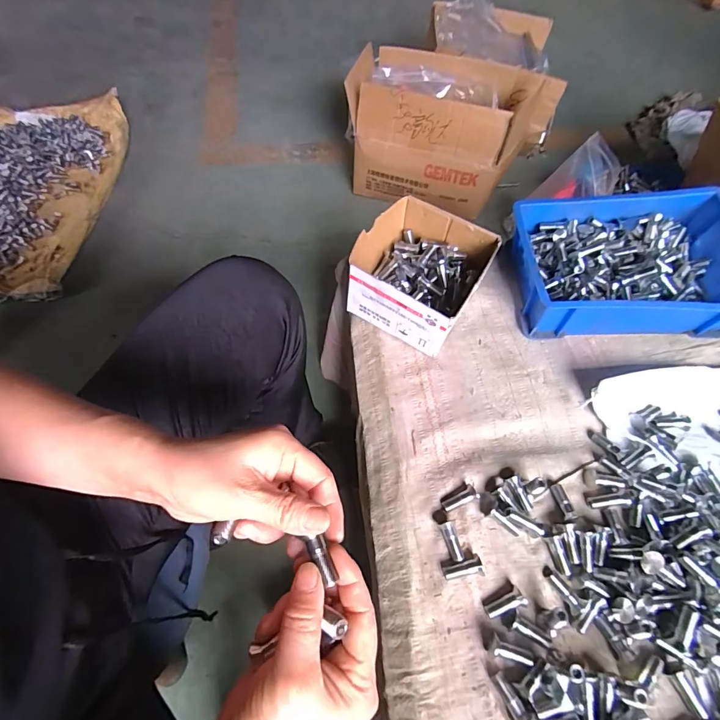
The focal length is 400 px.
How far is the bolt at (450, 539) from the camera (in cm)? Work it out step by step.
Edge pixels: (444, 522), (459, 562)
Actual span ≈ 3.9 cm
Span in pixels = √((459 - 444)² + (562 - 522)²) = 43 px
Depth = focal length × actual span / span in pixels = 400 × 3.9 / 43 = 36.3 cm
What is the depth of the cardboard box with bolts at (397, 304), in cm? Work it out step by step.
Edge pixels: (448, 212), (383, 331)
Actual span ≈ 16.6 cm
Span in pixels = √((448 - 383)² + (331 - 212)²) = 136 px
Depth = focal length × actual span / span in pixels = 400 × 16.6 / 136 = 48.8 cm
